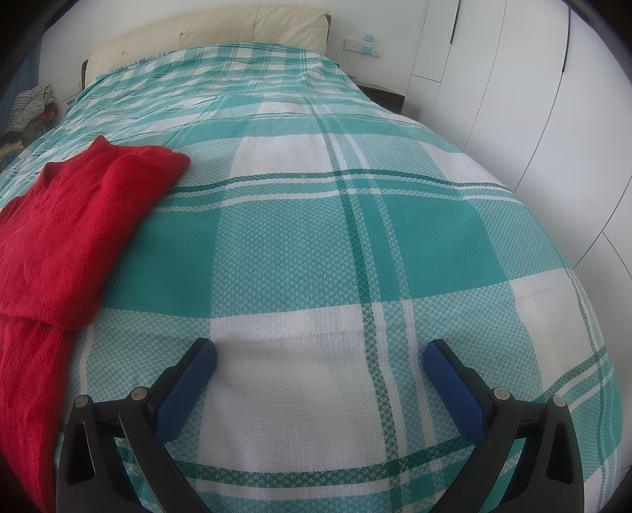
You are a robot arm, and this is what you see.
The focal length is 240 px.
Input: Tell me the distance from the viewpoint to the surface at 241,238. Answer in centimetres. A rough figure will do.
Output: 13 centimetres
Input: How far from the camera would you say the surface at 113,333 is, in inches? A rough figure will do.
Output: 3 inches
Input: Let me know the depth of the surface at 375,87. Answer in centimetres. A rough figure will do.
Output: 108 centimetres
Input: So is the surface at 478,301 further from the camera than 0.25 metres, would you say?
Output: no
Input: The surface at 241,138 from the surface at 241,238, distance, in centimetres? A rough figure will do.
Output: 14 centimetres
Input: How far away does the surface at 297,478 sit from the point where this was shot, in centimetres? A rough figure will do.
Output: 6 centimetres
